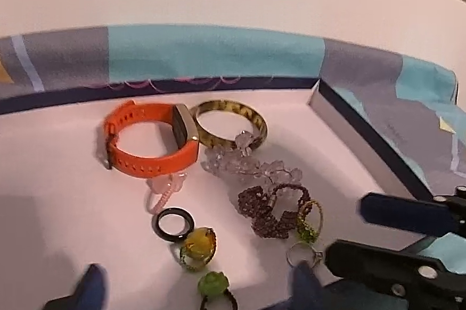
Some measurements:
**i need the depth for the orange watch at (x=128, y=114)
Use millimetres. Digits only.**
235

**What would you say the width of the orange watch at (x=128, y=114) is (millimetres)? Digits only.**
60

